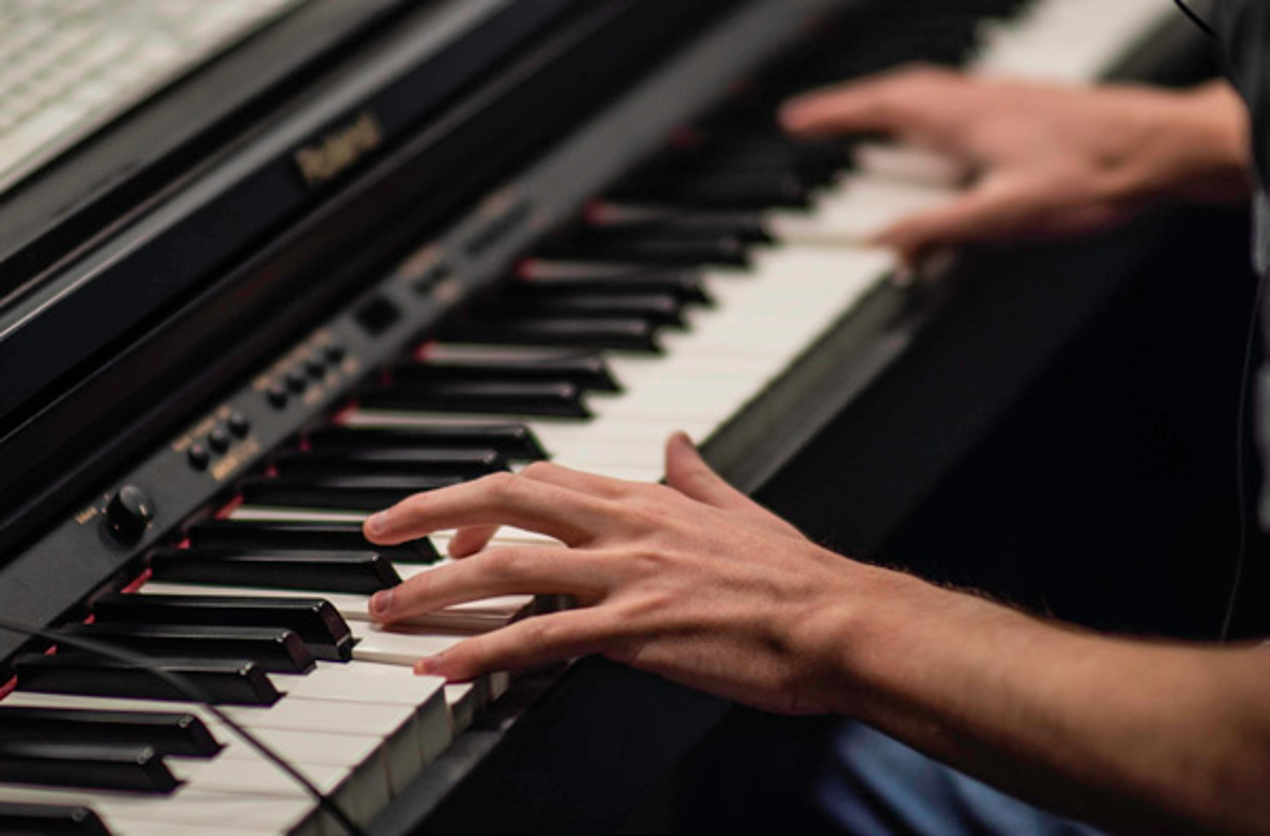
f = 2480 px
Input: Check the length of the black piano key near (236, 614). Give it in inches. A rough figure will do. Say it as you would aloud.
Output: Three inches.
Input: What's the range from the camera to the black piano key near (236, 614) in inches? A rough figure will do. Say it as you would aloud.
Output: Thirty inches.
